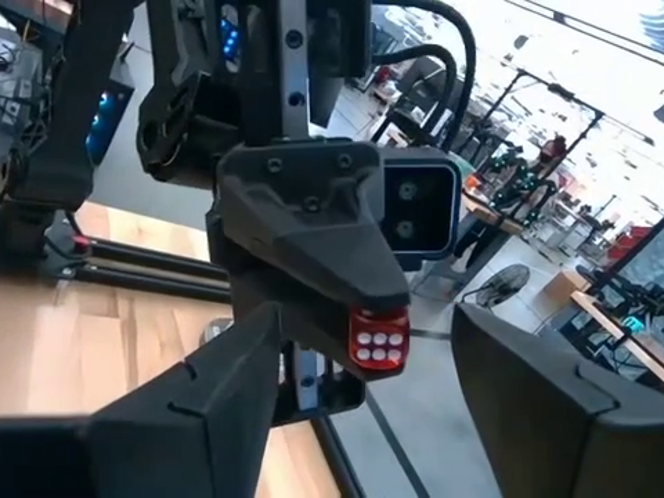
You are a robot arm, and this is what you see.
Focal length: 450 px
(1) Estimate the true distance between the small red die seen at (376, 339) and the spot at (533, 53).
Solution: 529.3 cm.
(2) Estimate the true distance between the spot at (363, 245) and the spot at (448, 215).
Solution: 9.0 cm.
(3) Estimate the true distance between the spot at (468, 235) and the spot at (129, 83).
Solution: 264.2 cm.
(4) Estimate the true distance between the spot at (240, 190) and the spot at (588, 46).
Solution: 519.7 cm.
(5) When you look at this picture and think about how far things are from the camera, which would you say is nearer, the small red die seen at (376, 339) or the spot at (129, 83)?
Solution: The small red die seen at (376, 339).
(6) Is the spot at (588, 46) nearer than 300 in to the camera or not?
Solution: Yes.
